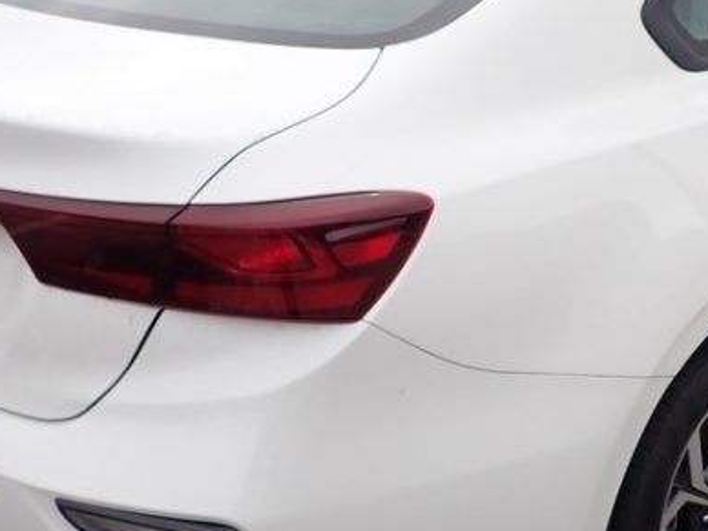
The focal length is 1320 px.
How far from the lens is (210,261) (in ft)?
6.46

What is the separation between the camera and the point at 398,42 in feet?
7.42

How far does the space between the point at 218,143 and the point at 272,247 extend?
192 millimetres

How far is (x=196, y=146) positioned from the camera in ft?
6.61

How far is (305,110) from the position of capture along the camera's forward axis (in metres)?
2.09

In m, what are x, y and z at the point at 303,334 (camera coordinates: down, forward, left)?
(0.10, 1.97, 0.07)

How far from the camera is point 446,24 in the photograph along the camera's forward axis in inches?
90.2

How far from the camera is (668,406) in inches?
93.9

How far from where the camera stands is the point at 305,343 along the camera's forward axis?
1970 millimetres

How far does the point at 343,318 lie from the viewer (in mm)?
1974

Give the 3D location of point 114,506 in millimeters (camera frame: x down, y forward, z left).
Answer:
(360, 2039, 356)

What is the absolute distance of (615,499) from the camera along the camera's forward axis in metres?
2.34

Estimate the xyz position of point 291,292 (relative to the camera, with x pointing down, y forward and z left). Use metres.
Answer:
(0.04, 1.96, 0.09)
